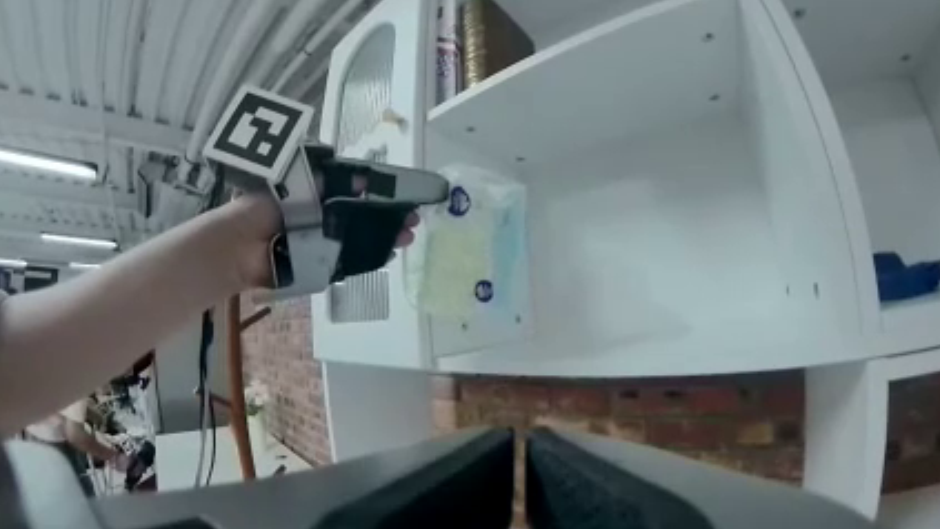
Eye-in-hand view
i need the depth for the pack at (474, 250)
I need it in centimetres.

32.3 cm

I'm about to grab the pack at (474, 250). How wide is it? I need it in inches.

4.3 in

